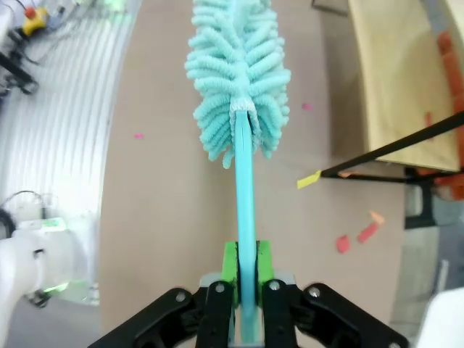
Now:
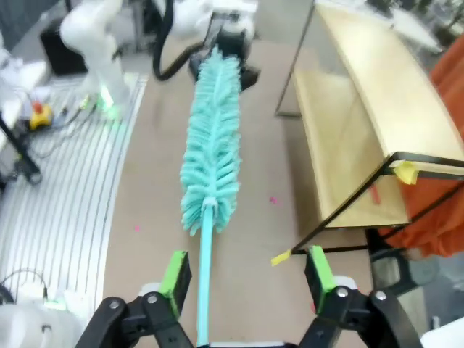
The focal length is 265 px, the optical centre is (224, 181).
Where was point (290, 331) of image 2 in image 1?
[309, 268]
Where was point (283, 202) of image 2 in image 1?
[317, 112]
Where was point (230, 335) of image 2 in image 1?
hidden
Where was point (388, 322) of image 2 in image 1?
on the gripper
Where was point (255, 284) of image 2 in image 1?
[276, 209]
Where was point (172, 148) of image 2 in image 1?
[184, 38]
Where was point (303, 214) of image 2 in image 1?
[339, 130]
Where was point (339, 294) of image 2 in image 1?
on the gripper
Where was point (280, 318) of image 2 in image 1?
[300, 251]
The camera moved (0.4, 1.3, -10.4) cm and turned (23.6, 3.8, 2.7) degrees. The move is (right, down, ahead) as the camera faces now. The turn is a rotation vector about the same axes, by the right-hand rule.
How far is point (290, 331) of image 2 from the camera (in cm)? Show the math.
Same point in image 1: (309, 268)
Lens distortion: too large to triangulate
Depth by eye ≈ 44.4 cm
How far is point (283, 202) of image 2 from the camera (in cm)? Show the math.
Same point in image 1: (317, 112)
Lens distortion: too large to triangulate
Depth by eye ≈ 57.6 cm
